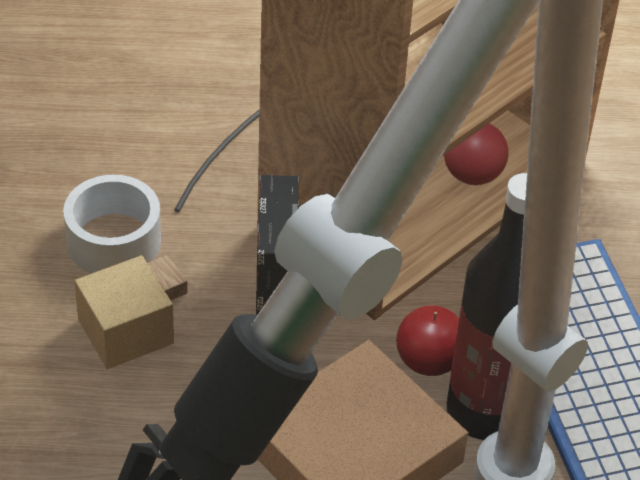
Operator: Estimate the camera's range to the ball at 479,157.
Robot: Its depth is about 182 cm.
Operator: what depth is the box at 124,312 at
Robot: It's roughly 167 cm from the lens.
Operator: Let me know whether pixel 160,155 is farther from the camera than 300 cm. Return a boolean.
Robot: False
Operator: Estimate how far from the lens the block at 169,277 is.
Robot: Looks like 175 cm.
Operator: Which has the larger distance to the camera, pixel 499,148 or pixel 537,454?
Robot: I think pixel 499,148.
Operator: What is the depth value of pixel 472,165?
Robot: Pixel 472,165 sits about 182 cm away.
